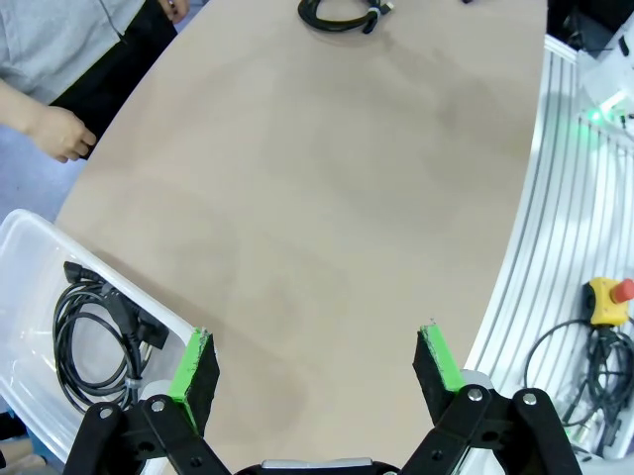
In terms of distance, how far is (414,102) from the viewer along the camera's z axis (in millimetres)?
461

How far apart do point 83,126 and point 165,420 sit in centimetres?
68.0

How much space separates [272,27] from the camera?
51.0 cm

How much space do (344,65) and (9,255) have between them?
0.537 meters

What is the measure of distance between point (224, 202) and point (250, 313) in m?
0.142

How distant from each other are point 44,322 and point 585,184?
0.979m

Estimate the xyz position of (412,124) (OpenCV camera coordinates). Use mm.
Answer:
(129, -159, 453)

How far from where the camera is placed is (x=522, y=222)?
22.18 inches

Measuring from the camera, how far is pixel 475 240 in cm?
41.1

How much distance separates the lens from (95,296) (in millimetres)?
375

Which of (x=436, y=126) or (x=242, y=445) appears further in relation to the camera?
(x=436, y=126)

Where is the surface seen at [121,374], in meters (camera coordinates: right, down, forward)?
(-0.235, 0.159, 0.370)

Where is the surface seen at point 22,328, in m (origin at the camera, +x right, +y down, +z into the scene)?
(-0.426, 0.123, 0.385)

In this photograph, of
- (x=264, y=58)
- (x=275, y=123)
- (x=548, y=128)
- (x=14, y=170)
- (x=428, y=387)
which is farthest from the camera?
(x=14, y=170)

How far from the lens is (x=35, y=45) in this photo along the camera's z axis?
1.322 feet

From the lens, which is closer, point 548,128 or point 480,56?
point 480,56

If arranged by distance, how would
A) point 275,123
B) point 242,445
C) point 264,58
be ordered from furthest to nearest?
1. point 264,58
2. point 275,123
3. point 242,445

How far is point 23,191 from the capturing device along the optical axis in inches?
57.43

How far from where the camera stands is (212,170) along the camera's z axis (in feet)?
1.478

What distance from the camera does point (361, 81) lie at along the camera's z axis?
18.63 inches

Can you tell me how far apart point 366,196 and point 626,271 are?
58.7cm

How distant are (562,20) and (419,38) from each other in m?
1.784

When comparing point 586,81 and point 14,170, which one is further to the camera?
point 14,170
